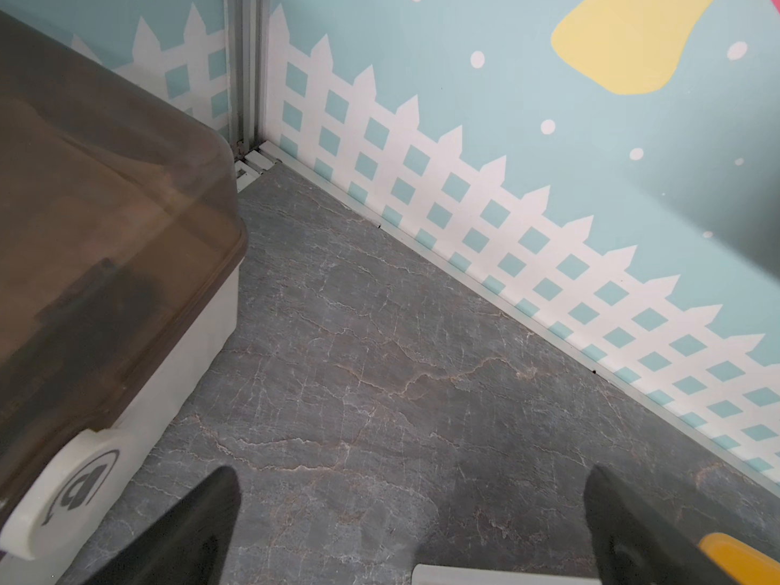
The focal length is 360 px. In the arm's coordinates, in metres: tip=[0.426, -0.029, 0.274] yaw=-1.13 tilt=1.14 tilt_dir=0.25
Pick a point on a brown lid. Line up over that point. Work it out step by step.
Brown lid: at (30, 252)
Spot straight below the gripper: (287, 538)
Gap right in the picture: about -0.134 m
Gap up in the picture: about 0.073 m
Picture right, in the arm's axes = (cos(yaw), sin(yaw)) = (cos(-1.13), sin(-1.13)) = (0.427, -0.904)
Picture up, in the arm's axes = (-sin(yaw), cos(yaw)) = (0.904, 0.427)
Move = gap right * picture right + gap up * picture up = -0.134 * (0.427, -0.904) + 0.073 * (0.904, 0.427) = (0.009, 0.152) m
New position = tip + move = (0.426, -0.029) + (0.009, 0.152) = (0.435, 0.123) m
Length of the move = sqrt(0.009^2 + 0.152^2) = 0.152 m
Lined up already (within 0.02 m)? 0.152 >= 0.02, so no
